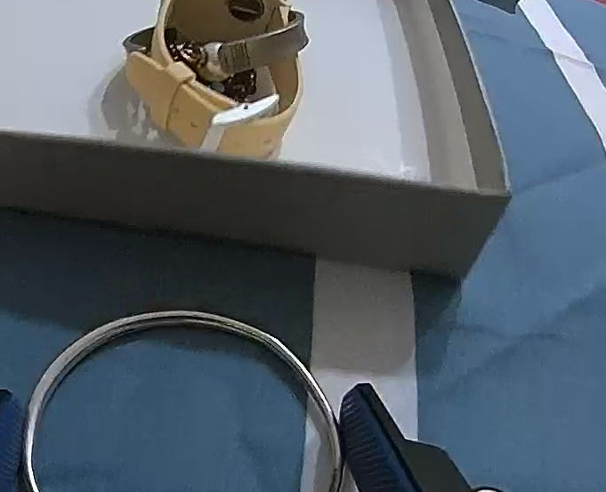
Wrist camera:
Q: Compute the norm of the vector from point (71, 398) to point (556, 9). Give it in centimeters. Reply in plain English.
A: The distance from point (71, 398) to point (556, 9) is 34.6cm.
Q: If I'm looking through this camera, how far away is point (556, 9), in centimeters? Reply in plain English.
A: From where the picture was taken, point (556, 9) is about 30.6cm away.
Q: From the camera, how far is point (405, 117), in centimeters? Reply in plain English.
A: Point (405, 117) is at a depth of 19.8cm.
